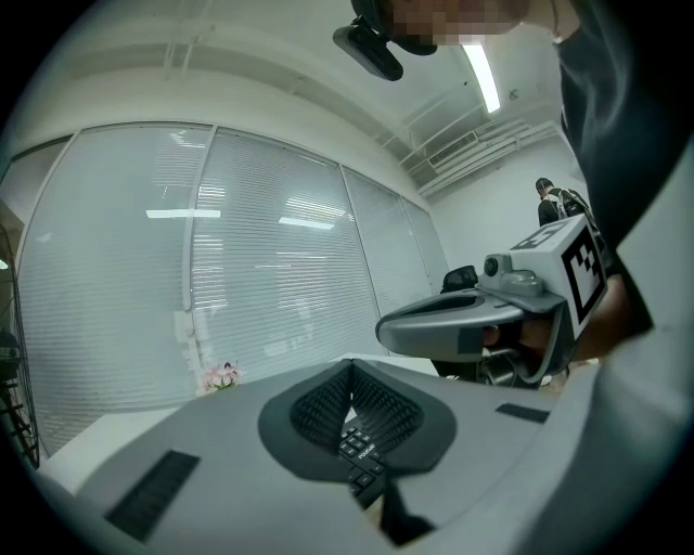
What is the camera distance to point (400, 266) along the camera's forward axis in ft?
4.615

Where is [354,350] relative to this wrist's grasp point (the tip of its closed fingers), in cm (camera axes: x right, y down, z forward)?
(3.3, 35.6, 76.9)

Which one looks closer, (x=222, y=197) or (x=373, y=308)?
(x=222, y=197)

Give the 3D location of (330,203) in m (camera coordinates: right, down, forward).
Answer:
(-0.115, -0.524, 1.072)

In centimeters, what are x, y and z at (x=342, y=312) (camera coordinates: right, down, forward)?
(-2.6, 19.3, 90.4)

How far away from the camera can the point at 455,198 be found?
7.147 ft

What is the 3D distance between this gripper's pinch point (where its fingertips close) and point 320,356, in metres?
0.736

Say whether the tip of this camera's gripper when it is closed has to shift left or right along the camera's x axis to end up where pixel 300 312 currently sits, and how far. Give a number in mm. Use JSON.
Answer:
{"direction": "left", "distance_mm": 229}

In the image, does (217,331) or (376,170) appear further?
(376,170)

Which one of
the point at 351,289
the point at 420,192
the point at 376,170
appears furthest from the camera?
the point at 420,192

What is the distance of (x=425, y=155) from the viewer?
2.111 m

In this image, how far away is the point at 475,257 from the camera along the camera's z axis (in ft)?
6.591

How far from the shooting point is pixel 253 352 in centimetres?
58.9

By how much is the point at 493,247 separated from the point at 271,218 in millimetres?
2657

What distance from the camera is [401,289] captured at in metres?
1.321

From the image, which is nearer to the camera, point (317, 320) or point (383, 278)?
point (317, 320)

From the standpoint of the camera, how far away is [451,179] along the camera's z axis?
1.973m

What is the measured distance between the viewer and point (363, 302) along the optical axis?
1.020 metres

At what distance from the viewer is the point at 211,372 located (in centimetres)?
32.3

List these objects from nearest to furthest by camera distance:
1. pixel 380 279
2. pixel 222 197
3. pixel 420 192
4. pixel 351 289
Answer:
1. pixel 222 197
2. pixel 351 289
3. pixel 380 279
4. pixel 420 192

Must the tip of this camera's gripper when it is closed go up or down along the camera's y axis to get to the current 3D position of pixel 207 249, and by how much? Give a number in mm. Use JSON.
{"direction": "up", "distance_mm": 177}

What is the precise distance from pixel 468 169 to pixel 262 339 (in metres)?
2.936

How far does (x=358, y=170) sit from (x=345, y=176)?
24.3cm

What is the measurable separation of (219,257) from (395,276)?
1188 mm

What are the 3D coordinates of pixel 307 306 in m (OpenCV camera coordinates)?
(-0.195, 0.138, 0.794)

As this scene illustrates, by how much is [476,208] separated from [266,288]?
2.844 m

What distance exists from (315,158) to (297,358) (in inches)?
54.42
